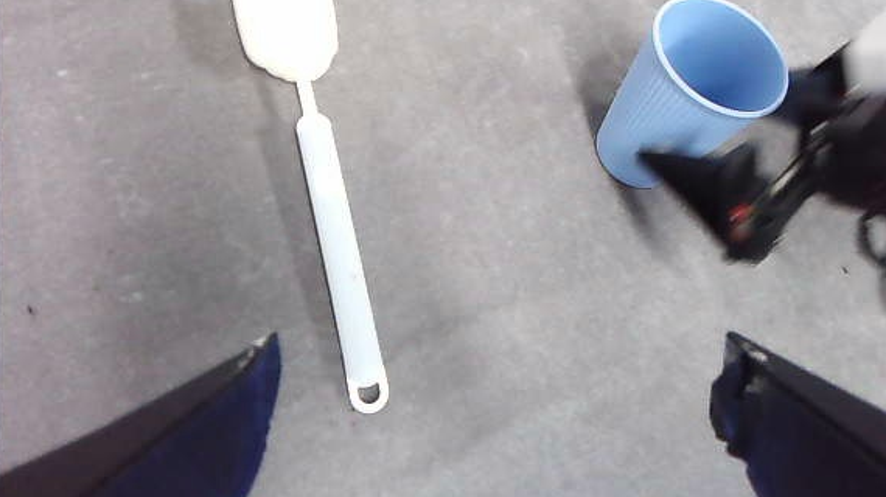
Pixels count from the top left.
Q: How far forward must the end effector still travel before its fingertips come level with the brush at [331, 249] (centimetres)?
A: 22.5 cm.
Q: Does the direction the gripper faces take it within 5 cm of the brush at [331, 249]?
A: No.
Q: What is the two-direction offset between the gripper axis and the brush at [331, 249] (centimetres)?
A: Left 8.9 cm and down 7.3 cm.
